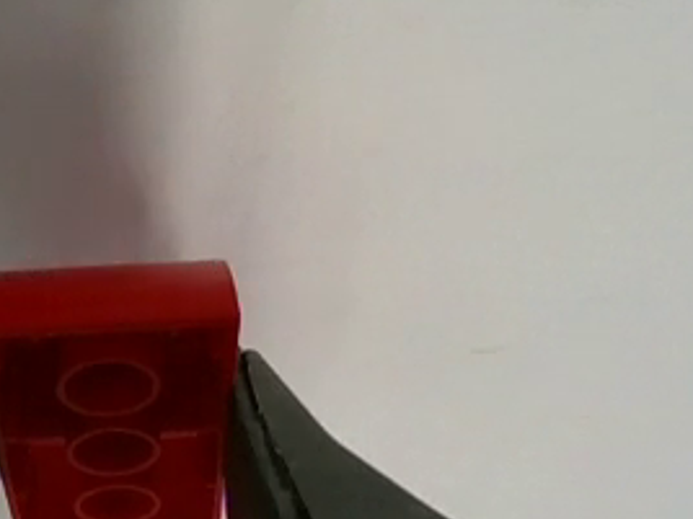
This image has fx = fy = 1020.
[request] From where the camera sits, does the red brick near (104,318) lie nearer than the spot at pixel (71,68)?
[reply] Yes.
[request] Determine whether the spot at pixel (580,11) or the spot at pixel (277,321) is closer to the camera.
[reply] The spot at pixel (580,11).
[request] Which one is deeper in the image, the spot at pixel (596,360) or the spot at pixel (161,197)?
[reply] The spot at pixel (596,360).
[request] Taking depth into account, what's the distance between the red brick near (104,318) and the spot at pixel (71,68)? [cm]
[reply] 4.4 cm.
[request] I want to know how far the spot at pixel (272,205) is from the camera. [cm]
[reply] 17.3 cm.
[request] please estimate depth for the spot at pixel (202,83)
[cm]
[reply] 15.3 cm.
